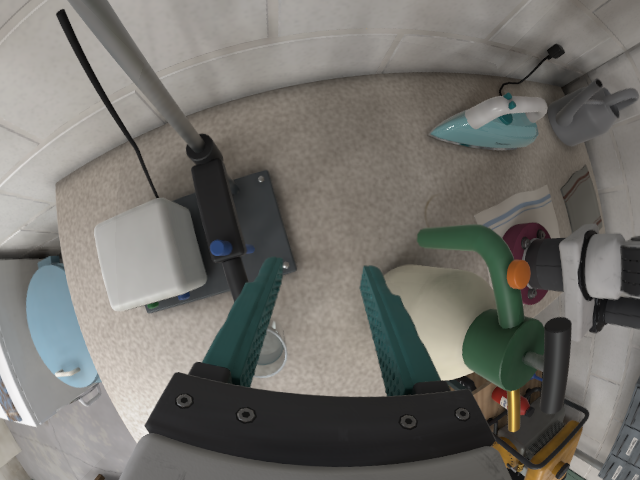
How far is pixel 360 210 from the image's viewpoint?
40.4cm

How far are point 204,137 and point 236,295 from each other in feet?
0.453

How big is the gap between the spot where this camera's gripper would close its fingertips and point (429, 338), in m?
0.148

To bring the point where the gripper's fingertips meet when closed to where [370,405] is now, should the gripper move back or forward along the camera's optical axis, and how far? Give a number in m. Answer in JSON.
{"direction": "back", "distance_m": 0.114}

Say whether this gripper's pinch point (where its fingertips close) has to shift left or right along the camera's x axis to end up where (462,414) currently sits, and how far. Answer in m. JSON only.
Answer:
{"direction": "right", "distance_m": 0.034}

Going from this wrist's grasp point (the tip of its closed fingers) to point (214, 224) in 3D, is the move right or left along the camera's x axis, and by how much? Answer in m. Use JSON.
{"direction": "left", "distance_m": 0.090}

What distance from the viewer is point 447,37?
32.2 cm

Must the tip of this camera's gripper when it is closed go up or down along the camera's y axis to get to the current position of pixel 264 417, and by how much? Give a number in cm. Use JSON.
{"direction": "down", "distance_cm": 1.7}

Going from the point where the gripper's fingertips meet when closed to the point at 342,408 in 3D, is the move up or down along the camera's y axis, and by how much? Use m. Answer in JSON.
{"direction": "down", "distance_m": 0.018}

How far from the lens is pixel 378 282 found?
5.56 inches

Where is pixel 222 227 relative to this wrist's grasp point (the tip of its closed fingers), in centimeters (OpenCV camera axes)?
(-8.3, -3.2, 3.9)

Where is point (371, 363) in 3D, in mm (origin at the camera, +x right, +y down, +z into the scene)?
(86, 207, 397)

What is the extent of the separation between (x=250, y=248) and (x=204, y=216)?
0.373 ft

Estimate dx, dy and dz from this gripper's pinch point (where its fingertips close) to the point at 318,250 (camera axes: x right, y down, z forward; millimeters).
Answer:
(-4, -6, 227)

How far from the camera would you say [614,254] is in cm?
20.2

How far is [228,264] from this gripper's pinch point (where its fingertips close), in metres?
0.087

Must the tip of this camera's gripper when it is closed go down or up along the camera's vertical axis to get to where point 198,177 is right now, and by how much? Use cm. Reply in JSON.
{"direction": "up", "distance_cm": 7.6}

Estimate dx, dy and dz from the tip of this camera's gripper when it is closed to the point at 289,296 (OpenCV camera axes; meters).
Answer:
(-0.048, 0.064, 0.218)

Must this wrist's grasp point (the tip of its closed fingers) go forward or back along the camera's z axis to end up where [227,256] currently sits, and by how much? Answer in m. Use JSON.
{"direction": "forward", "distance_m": 0.039}

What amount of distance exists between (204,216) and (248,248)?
0.098 meters
